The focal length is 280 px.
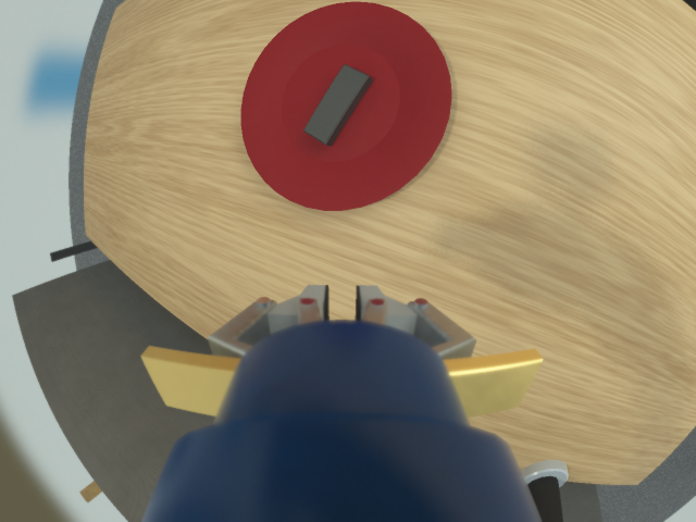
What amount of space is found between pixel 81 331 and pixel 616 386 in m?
0.999

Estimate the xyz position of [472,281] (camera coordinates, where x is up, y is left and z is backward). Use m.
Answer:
(-0.019, -0.120, -0.250)

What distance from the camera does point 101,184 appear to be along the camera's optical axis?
489 mm

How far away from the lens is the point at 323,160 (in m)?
0.269

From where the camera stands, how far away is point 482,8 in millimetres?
169

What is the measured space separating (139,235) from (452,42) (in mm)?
595

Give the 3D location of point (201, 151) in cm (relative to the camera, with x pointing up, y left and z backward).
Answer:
(15.3, 20.4, -33.2)

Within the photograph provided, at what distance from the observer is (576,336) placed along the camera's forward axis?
0.218 m

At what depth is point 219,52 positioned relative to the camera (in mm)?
282

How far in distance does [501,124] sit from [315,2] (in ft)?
0.814

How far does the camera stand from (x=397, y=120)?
23.2 cm

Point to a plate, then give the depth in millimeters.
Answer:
[375,126], 241 millimeters

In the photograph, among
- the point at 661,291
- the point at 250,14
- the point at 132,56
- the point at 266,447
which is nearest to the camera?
the point at 266,447

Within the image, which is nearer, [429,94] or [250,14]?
[429,94]

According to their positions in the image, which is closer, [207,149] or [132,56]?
[207,149]

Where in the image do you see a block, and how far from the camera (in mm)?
[337, 104], 232 mm

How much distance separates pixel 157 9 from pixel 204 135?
39.1 centimetres

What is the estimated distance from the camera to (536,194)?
20.7cm

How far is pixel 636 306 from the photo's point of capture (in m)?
0.181
